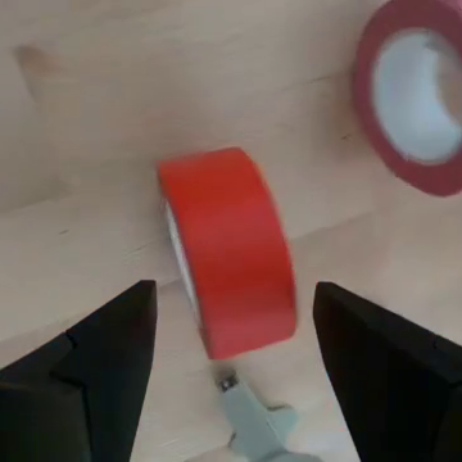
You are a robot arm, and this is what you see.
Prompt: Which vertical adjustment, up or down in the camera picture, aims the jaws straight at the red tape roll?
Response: up

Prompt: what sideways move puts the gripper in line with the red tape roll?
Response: left: 0.4 centimetres

